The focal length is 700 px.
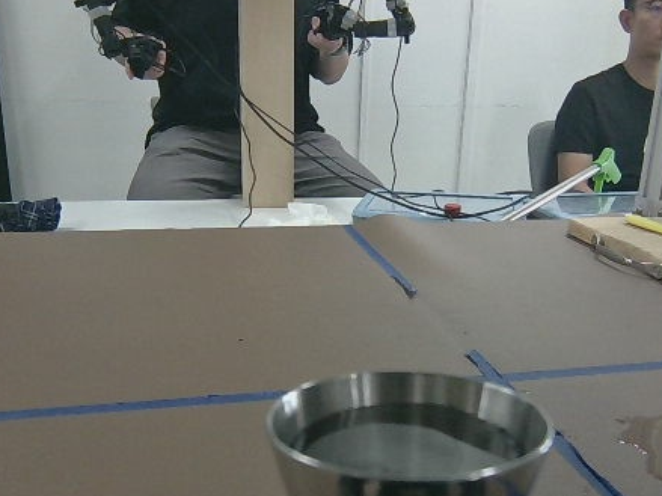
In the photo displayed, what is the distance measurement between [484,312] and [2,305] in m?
0.358

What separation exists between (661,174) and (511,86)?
82.20 inches

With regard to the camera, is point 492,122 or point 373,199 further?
point 492,122

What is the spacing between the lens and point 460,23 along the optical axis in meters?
2.698

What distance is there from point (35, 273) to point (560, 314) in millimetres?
429

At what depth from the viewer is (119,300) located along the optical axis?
534mm

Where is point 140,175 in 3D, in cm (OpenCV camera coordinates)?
(-41.1, -15.6, 154.2)

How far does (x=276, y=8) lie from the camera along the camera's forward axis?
4.256ft

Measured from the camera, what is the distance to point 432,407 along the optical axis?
188 mm

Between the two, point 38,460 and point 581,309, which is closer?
point 38,460

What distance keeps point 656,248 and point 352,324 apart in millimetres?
333

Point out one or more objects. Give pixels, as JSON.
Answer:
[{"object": "black shirt", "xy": [631, 101]}]

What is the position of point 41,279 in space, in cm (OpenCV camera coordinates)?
(-23.7, 2.6, 57.8)

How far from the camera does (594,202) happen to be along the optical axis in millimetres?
1350

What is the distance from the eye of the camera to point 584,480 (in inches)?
12.25

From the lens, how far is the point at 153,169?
1.525m

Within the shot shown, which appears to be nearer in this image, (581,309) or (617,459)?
(617,459)

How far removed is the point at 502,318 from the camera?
513mm
